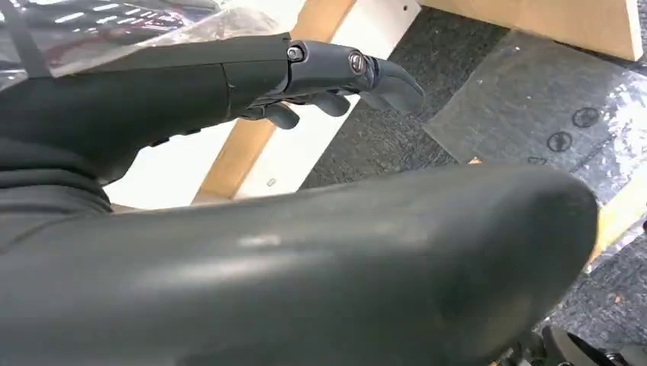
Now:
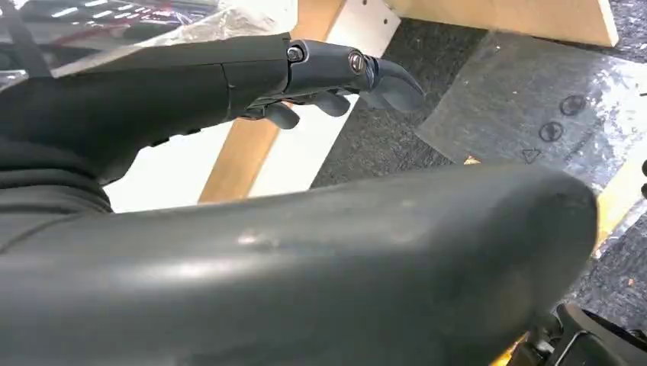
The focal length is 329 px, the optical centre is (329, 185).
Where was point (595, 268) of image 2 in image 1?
[584, 282]
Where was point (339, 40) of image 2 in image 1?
[356, 23]
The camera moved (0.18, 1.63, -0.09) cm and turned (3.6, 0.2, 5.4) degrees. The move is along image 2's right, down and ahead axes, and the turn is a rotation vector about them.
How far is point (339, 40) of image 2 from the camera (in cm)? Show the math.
Match in image 1: (356, 23)
Lens distortion: small
Corrected for the turn = (356, 23) rotated by (-3.6, -0.2, -5.4) degrees = (340, 46)
Disparity in y = 46 - 40 = 6 px, too small to triangulate
Estimated depth ~ 85.7 cm
